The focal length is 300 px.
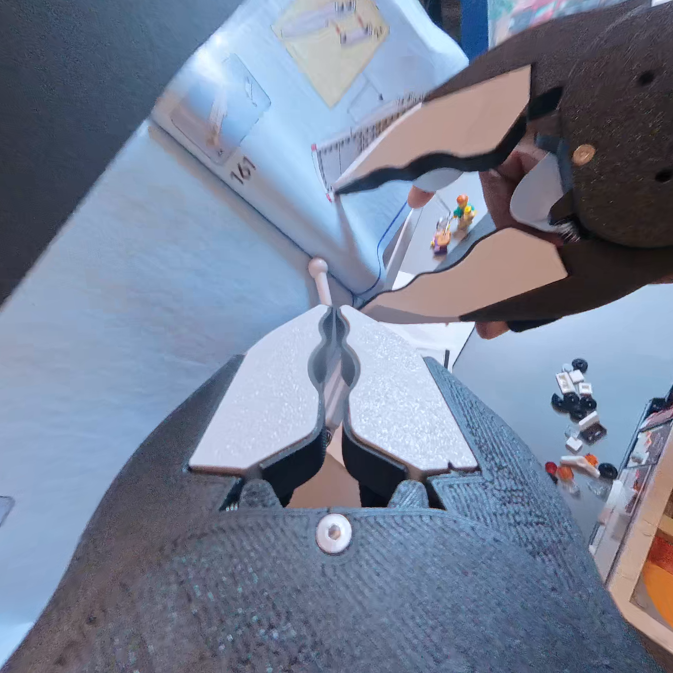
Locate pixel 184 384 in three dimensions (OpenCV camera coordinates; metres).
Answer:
(-0.067, 0.021, 0.132)

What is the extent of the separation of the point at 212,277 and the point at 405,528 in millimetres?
119

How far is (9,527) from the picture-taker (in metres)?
0.10

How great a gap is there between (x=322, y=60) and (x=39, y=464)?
19.3cm

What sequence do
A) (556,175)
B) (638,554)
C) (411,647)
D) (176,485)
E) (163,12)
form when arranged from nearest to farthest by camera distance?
1. (411,647)
2. (176,485)
3. (163,12)
4. (556,175)
5. (638,554)

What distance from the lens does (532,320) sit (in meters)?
0.13

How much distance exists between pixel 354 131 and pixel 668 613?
28.9cm

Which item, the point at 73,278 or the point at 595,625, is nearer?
the point at 595,625

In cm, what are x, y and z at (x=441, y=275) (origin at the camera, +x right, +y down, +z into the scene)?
(4.7, -2.8, 13.2)

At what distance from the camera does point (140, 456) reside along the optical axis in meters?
0.07

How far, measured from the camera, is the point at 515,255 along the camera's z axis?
116 millimetres

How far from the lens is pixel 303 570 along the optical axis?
1.84 inches

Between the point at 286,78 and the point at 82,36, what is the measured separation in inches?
2.67

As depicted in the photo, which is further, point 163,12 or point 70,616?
point 163,12

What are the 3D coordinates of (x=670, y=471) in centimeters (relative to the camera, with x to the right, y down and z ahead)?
(18.5, 7.4, 16.8)

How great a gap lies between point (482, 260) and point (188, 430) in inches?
4.78

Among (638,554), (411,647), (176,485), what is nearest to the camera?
(411,647)

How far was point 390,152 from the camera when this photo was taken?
0.14m

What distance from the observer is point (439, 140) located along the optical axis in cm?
12.5

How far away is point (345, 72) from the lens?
0.13m

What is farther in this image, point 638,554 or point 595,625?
point 638,554

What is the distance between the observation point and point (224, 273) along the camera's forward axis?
0.437ft

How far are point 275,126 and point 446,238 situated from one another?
10.96 inches
